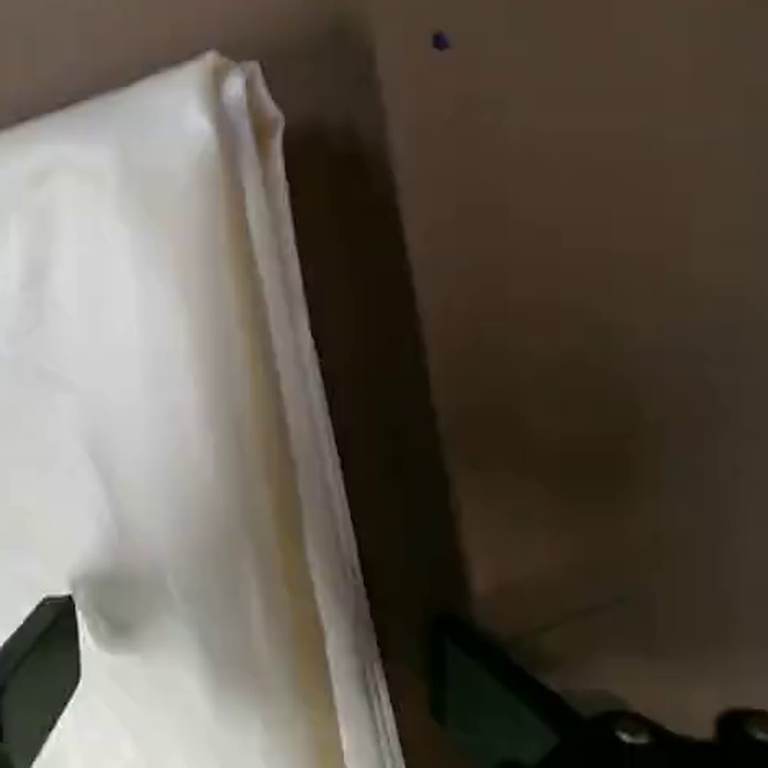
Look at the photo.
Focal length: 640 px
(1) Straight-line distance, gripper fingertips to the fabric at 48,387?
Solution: Distance is 7.3 centimeters.
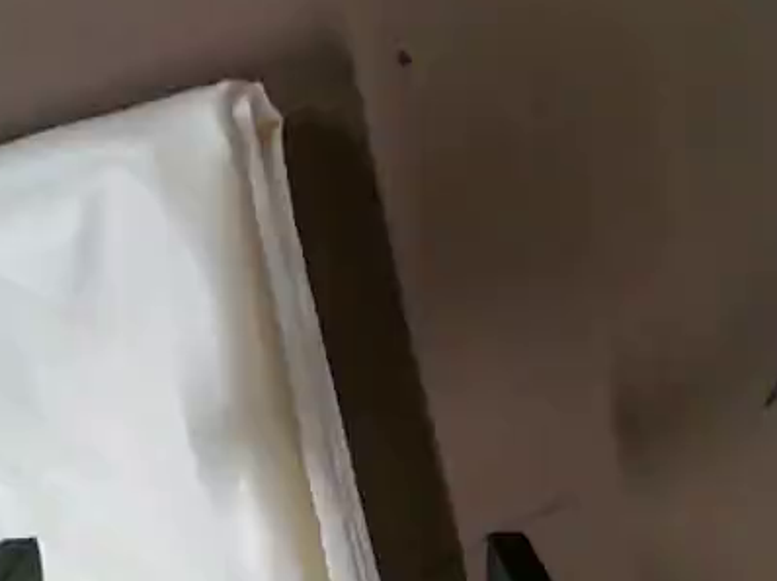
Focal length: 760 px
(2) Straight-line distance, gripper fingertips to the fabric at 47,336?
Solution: Distance is 8.4 centimeters.
